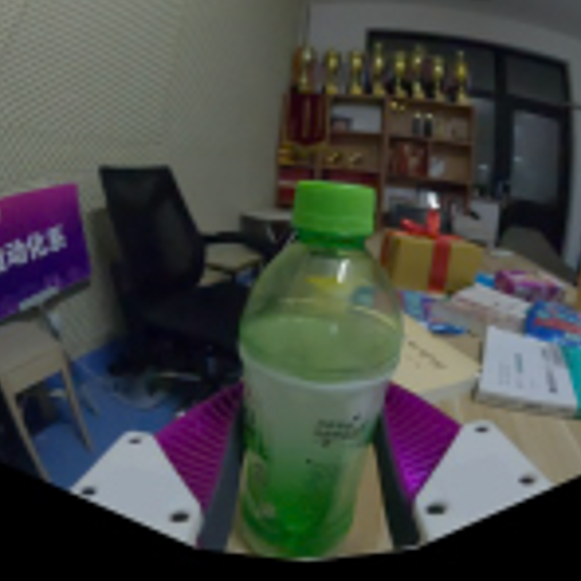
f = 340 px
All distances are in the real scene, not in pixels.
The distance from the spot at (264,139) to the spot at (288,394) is 2.85 m.
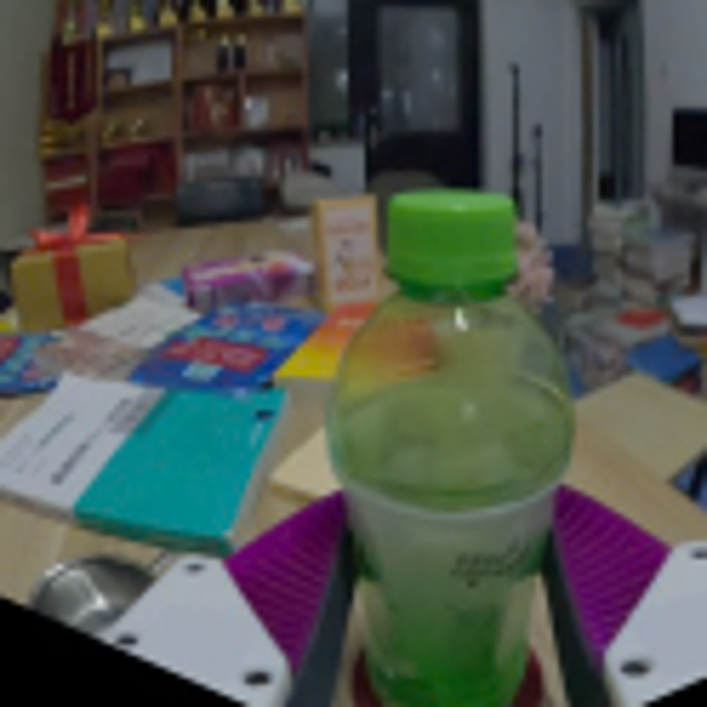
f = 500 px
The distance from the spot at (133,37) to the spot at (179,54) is 0.36 m.
